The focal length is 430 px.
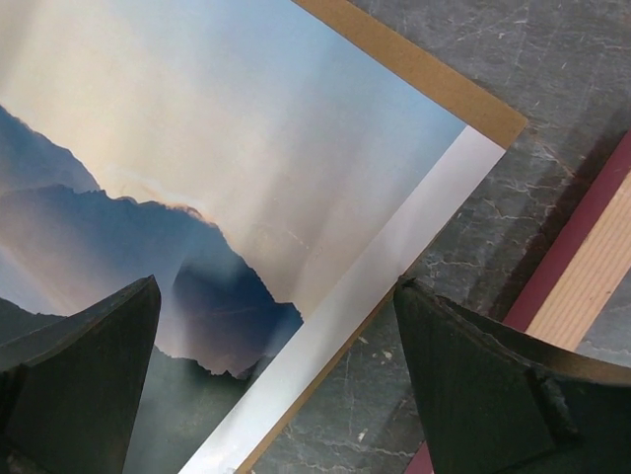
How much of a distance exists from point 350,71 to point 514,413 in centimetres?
13.1

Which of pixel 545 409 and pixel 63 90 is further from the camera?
pixel 63 90

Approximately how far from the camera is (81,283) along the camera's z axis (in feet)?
0.563

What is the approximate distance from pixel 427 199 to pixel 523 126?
4.2 centimetres

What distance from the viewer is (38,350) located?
7.9 cm

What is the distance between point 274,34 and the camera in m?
0.167

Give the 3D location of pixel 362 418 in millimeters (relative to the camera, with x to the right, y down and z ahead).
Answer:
(17, 69, 163)

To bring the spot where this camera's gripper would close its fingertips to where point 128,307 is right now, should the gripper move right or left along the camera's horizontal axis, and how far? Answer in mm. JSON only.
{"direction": "left", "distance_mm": 37}

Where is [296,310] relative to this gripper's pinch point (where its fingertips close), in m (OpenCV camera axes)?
(0.007, 0.011, 0.016)

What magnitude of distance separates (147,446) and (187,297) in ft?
0.210

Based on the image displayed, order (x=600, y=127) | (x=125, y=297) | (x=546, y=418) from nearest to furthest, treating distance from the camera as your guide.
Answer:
1. (x=546, y=418)
2. (x=125, y=297)
3. (x=600, y=127)

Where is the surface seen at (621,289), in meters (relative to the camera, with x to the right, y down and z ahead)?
(0.106, 0.018, 0.157)

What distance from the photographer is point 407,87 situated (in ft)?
0.535

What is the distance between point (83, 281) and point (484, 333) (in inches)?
6.08

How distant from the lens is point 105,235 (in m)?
0.171

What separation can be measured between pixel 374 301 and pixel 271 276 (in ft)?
0.132

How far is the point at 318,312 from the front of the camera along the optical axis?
165 millimetres

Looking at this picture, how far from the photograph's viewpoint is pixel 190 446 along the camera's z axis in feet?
0.548

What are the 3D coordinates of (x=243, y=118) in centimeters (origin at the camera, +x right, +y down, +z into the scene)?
(-2.9, -4.7, 16.8)

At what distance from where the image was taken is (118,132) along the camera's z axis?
0.562 feet

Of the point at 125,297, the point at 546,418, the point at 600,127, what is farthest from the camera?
the point at 600,127

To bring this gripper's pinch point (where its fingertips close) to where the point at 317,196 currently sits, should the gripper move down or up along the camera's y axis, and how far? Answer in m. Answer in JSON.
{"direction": "up", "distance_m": 0.033}

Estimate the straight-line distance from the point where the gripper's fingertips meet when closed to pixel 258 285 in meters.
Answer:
0.019

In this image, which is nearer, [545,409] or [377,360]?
[545,409]

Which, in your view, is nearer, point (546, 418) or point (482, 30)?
point (546, 418)

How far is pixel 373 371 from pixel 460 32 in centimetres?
13.1

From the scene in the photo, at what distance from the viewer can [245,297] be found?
16.6 centimetres
